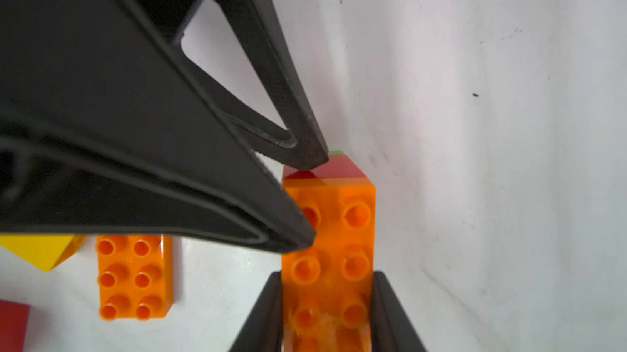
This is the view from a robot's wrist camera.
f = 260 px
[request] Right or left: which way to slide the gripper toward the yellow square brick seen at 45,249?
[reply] Left.
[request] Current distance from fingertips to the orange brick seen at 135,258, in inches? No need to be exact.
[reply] About 4in.
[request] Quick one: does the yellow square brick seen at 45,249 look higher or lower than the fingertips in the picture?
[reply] Higher.
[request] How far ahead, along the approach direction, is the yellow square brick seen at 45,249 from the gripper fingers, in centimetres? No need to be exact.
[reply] About 2cm.
